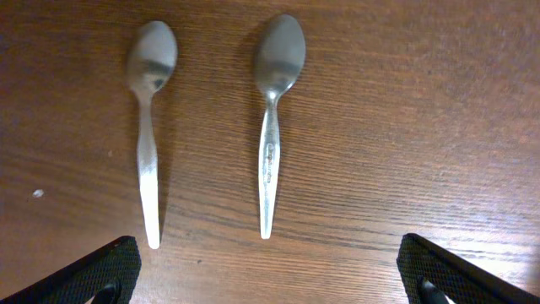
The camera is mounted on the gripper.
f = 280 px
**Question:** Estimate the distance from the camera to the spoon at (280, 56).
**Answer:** 149 mm

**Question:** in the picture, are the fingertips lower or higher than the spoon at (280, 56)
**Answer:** Lower

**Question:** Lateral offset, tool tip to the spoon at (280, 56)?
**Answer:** Right by 6 mm

